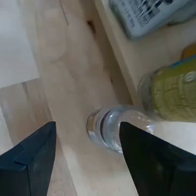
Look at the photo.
In the eye-in-hand camera, the up/down gap between the gripper's aim and the yellow-green labelled jar at (192,89) is 2.7 cm up.
In camera coordinates, the yellow-green labelled jar at (192,89) has a depth of 9.4 cm.
For alignment with the yellow-green labelled jar at (192,89), the direction of travel is right.
